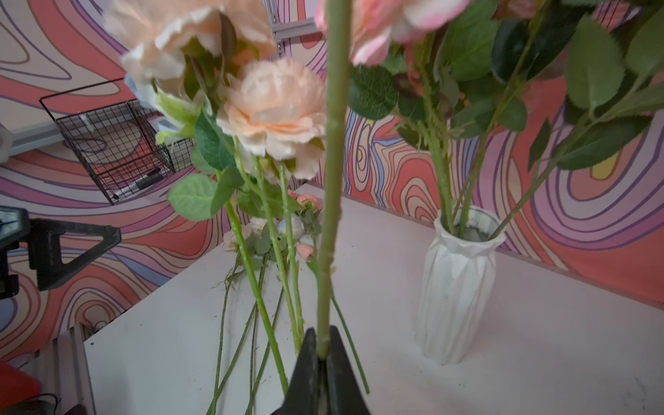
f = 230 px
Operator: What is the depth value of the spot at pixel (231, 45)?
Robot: 4.5 inches.
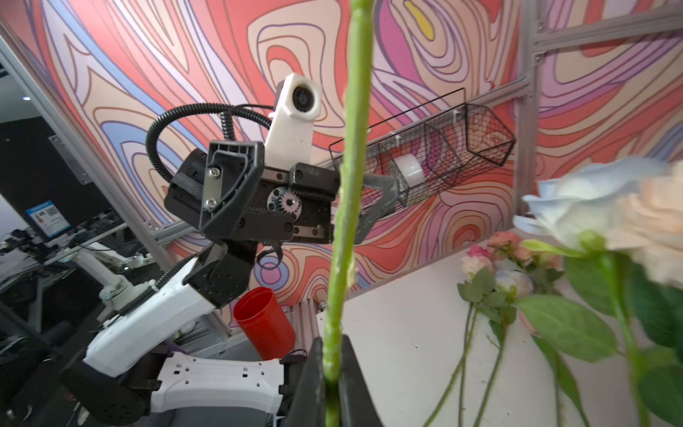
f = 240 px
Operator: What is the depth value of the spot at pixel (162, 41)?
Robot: 18.4 inches.
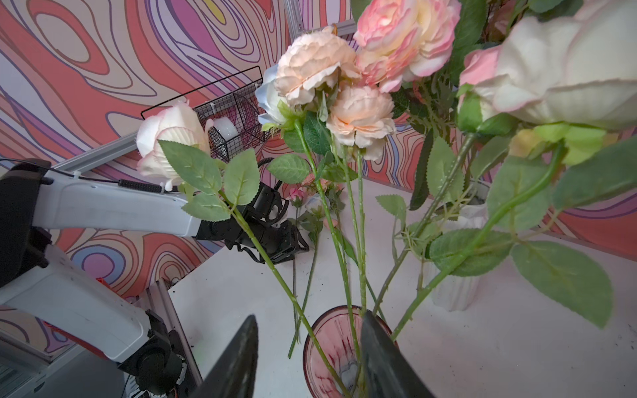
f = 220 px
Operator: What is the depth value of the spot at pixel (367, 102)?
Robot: 7.7 inches.
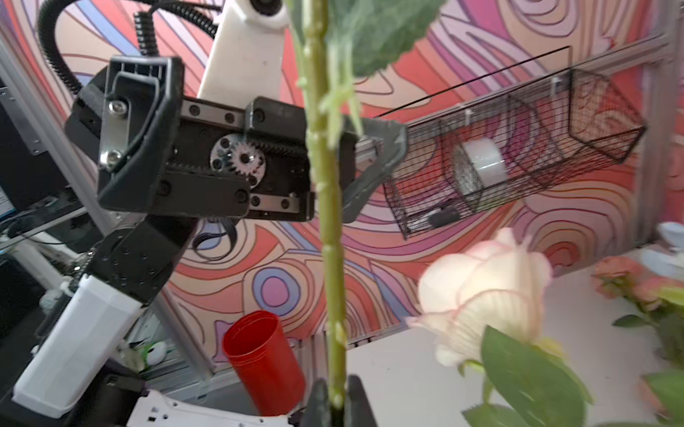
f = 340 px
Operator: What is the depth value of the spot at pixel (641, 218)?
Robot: 30.0 inches.
